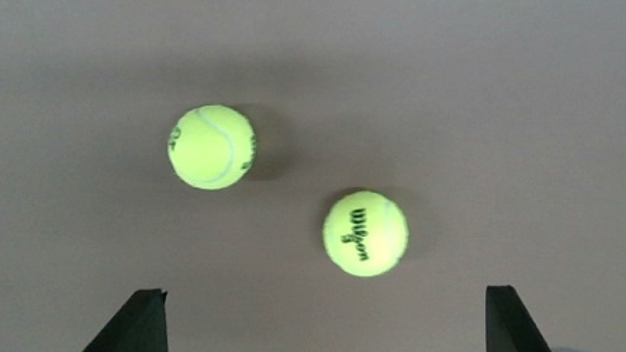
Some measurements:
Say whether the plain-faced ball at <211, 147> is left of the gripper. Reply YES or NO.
YES
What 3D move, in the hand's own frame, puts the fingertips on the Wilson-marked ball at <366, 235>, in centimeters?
right by 1.7 cm, down by 7.7 cm and forward by 25.4 cm
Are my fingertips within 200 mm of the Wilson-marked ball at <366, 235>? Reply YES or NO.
NO
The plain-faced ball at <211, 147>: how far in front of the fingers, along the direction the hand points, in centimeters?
25.3 cm
